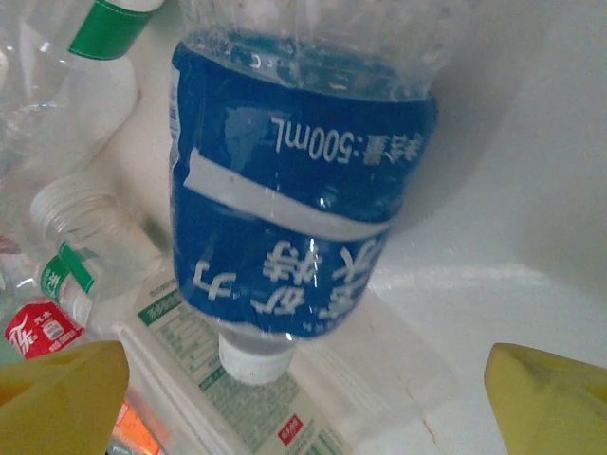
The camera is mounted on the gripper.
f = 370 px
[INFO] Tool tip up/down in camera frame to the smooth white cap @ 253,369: Down.
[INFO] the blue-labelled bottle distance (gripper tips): 0.062 m.
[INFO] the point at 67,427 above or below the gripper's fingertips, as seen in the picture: Below.
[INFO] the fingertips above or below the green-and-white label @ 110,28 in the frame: Below.
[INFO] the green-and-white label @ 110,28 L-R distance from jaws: Left 0.065 m.
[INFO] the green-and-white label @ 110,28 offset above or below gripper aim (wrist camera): Up 0.076 m.
